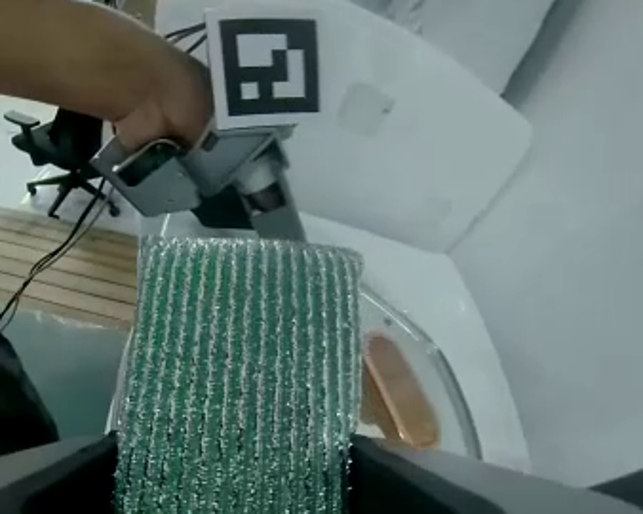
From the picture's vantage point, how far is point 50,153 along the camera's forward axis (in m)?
1.070

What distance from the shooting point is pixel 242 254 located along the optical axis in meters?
0.093

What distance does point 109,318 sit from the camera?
0.974 m

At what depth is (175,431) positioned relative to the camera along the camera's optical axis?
0.064 m

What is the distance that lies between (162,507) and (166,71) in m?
0.203

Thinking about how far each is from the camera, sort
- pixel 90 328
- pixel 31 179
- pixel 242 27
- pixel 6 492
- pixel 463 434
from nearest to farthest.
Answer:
pixel 6 492 < pixel 242 27 < pixel 463 434 < pixel 90 328 < pixel 31 179

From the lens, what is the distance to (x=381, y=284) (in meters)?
0.345

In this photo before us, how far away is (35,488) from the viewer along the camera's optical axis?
0.026 metres

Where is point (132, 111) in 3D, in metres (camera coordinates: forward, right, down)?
(0.141, -0.107, -0.093)

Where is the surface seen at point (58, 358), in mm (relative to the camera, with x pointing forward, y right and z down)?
(641, -850, 325)

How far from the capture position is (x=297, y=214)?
20.4cm

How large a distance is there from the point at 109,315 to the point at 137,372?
126.1cm

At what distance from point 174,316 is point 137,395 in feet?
0.087

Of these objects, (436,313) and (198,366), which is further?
(436,313)

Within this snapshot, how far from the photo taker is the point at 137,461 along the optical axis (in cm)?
5.6

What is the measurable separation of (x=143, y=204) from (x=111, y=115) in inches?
2.50

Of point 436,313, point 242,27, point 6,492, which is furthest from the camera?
point 436,313

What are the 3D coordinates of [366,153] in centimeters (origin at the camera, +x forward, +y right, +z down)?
(37.9, 6.1, -13.3)

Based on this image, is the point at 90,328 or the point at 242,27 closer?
the point at 242,27

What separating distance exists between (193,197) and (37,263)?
1.459 m

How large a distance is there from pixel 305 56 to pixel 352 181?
263 millimetres

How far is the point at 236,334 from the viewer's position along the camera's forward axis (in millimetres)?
83

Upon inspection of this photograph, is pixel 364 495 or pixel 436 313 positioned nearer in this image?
pixel 364 495
